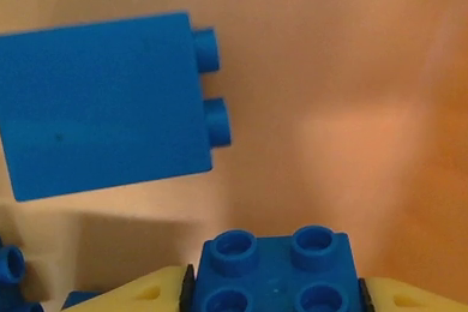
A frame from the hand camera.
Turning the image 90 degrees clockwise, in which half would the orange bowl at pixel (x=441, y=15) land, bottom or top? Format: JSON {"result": "bottom"}
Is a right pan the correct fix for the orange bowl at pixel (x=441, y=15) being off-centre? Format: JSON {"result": "yes"}
